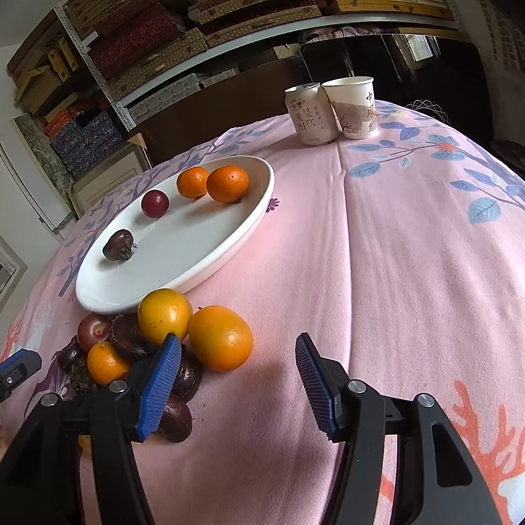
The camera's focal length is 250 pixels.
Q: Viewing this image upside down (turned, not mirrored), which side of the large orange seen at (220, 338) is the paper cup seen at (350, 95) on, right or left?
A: left
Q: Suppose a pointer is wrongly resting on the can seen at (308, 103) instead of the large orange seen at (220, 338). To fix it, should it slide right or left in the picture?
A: left
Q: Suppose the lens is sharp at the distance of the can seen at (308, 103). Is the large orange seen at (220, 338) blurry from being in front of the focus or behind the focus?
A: in front of the focus
